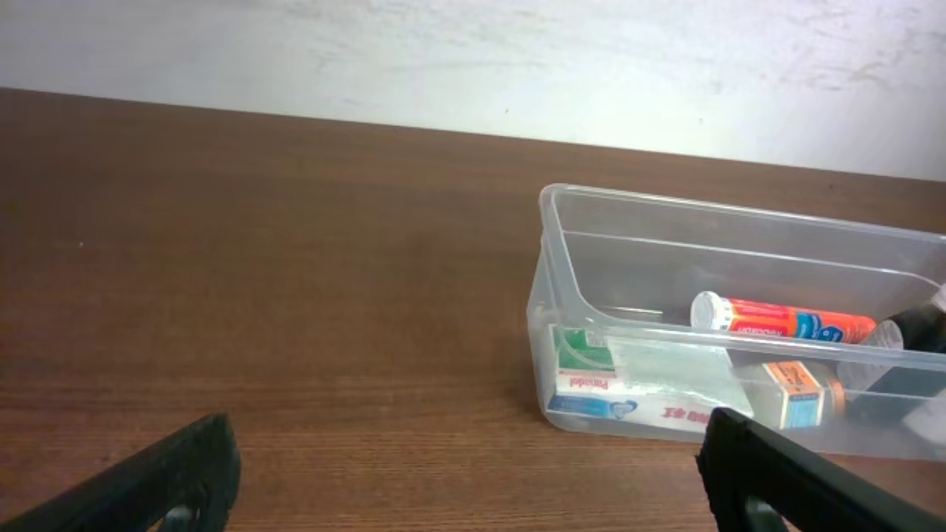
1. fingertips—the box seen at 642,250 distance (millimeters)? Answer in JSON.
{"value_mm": 273}
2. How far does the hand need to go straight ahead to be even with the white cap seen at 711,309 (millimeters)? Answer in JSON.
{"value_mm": 233}
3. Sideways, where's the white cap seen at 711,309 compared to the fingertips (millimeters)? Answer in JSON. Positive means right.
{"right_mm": 175}
